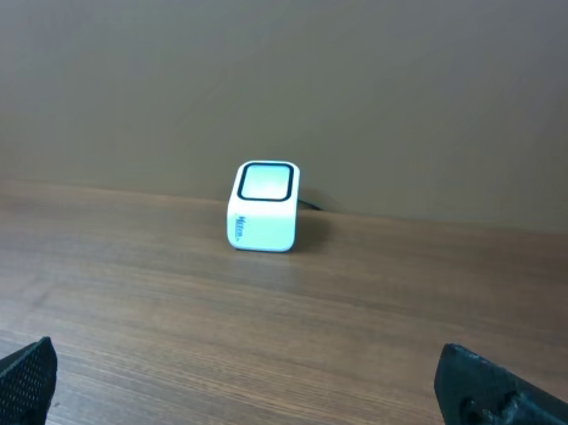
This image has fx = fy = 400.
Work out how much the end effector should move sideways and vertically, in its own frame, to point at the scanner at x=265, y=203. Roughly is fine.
2 centimeters right and 13 centimeters down

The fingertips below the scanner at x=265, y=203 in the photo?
Yes

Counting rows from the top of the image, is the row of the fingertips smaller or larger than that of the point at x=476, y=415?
Smaller

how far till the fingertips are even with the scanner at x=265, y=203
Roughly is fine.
Approx. 41 centimeters

